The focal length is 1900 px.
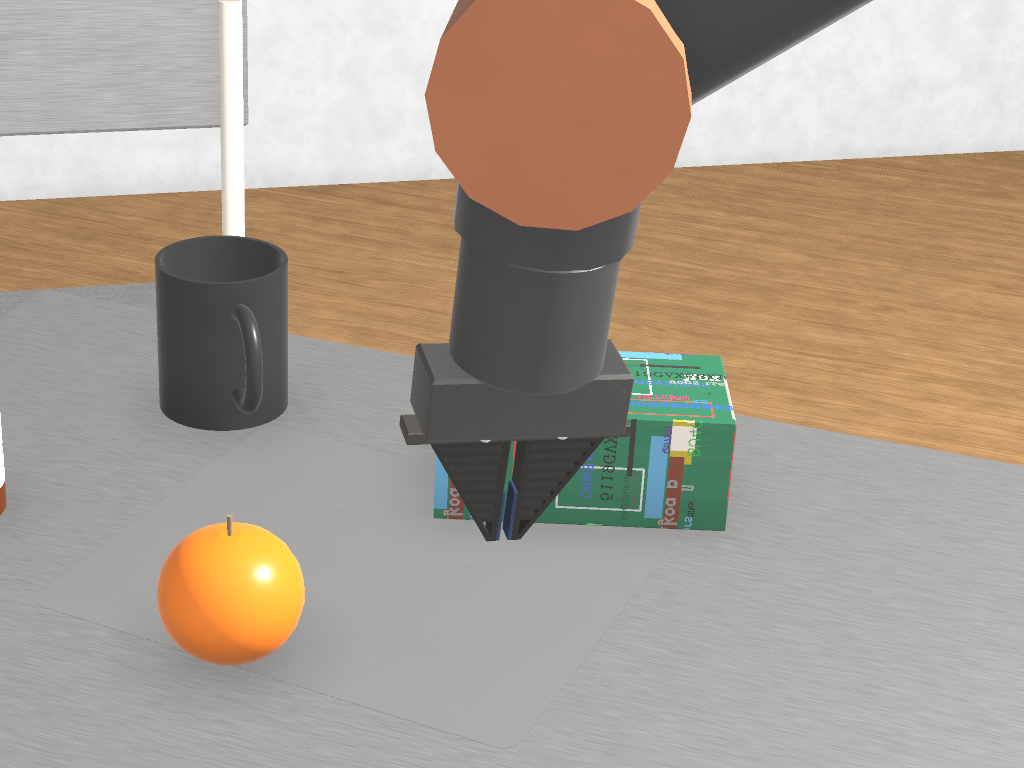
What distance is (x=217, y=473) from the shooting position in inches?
42.80

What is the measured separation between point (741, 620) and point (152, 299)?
4.924 feet

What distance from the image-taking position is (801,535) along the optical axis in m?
1.05

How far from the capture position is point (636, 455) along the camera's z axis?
1034mm

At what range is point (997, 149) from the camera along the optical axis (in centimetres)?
457.5

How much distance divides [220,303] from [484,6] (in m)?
0.46

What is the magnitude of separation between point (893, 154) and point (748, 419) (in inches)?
135.65

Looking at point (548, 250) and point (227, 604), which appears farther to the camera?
point (227, 604)

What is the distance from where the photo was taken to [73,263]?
365.3 centimetres

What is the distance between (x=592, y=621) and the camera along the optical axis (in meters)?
0.96

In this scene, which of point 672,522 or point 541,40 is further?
point 672,522

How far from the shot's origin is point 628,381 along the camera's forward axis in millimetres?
803

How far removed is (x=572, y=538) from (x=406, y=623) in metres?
0.13

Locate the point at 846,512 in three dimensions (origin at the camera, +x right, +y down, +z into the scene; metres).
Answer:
(0.190, 0.073, 1.082)

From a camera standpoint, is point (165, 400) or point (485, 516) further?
point (165, 400)

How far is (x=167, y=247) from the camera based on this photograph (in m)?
1.14

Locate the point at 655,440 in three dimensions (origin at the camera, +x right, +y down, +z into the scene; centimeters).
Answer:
(7.8, 3.1, 103.0)

